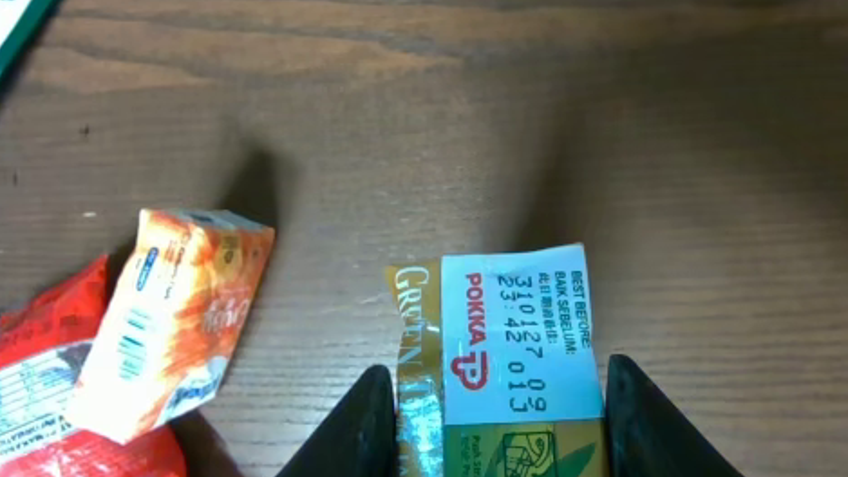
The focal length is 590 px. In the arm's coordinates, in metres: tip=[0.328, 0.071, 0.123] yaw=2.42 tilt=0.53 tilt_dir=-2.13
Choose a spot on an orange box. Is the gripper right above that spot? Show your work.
Orange box: pixel (190, 279)
Going straight down, the gripper lands at: (487, 413)
Gap right in the picture ≈ -0.102 m
Gap up in the picture ≈ 0.016 m
Picture right, in the arm's axes = (cos(yaw), sin(yaw)) = (cos(2.42), sin(2.42)) = (-0.751, 0.661)
Picture up, in the arm's axes = (-sin(yaw), cos(yaw)) = (-0.661, -0.751)
Move = gap right × picture right + gap up × picture up = -0.102 × (-0.751, 0.661) + 0.016 × (-0.661, -0.751) = (0.066, -0.079) m
Target = tip + move = (0.328, 0.071) + (0.066, -0.079) = (0.394, -0.008) m
Distance to move = √(0.066² + (-0.079)²) = 0.103 m
Lined up (within 0.02 m)? 0.103 ≥ 0.02, so no
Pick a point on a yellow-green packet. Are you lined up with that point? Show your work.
Yellow-green packet: pixel (499, 392)
Going straight down, the gripper lands at: (487, 413)
Gap right in the picture ≈ 0.003 m
Gap up in the picture ≈ 0.005 m
Picture right, in the arm's axes = (cos(yaw), sin(yaw)) = (cos(2.42), sin(2.42)) = (-0.751, 0.661)
Picture up, in the arm's axes = (-sin(yaw), cos(yaw)) = (-0.661, -0.751)
Move = gap right × picture right + gap up × picture up = 0.003 × (-0.751, 0.661) + 0.005 × (-0.661, -0.751) = (-0.006, -0.002) m
Target = tip + move = (0.328, 0.071) + (-0.006, -0.002) = (0.322, 0.069) m
Distance to move = √((-0.006)² + (-0.002)²) = 0.006 m
Lined up (within 0.02 m)? 0.006 < 0.02, so yes
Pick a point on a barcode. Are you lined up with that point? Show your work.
Barcode: pixel (134, 342)
Going straight down, the gripper lands at: (487, 413)
Gap right in the picture ≈ -0.119 m
Gap up in the picture ≈ -0.003 m
Picture right, in the arm's axes = (cos(yaw), sin(yaw)) = (cos(2.42), sin(2.42)) = (-0.751, 0.661)
Picture up, in the arm's axes = (-sin(yaw), cos(yaw)) = (-0.661, -0.751)
Move = gap right × picture right + gap up × picture up = -0.119 × (-0.751, 0.661) + (-0.003) × (-0.661, -0.751) = (0.091, -0.076) m
Target = tip + move = (0.328, 0.071) + (0.091, -0.076) = (0.419, -0.005) m
Distance to move = √(0.091² + (-0.076)²) = 0.119 m
Lined up (within 0.02 m)? 0.119 ≥ 0.02, so no
